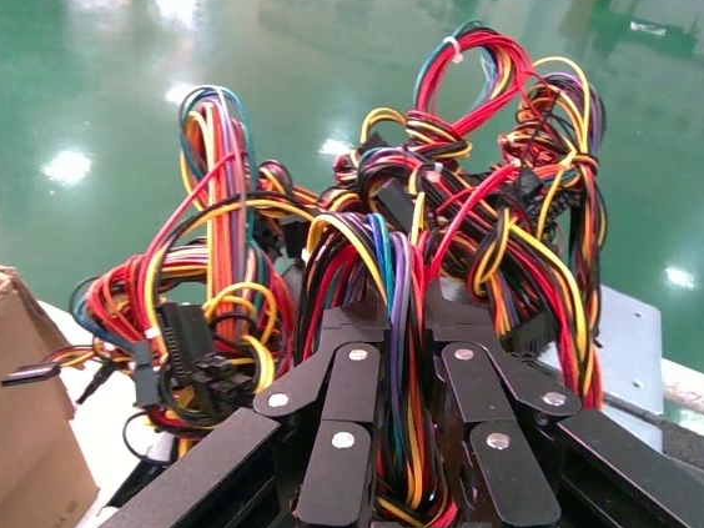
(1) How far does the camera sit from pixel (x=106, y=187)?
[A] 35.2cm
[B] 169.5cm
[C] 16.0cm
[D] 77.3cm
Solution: B
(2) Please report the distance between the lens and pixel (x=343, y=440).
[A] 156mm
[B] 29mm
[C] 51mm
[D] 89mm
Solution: D
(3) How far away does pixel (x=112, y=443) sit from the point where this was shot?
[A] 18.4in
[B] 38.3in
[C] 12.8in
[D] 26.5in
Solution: A
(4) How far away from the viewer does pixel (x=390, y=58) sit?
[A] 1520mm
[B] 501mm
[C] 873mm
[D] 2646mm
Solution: D
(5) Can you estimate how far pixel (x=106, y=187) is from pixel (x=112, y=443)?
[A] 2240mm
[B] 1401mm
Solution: B
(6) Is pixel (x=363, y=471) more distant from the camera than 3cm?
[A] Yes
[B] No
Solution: A
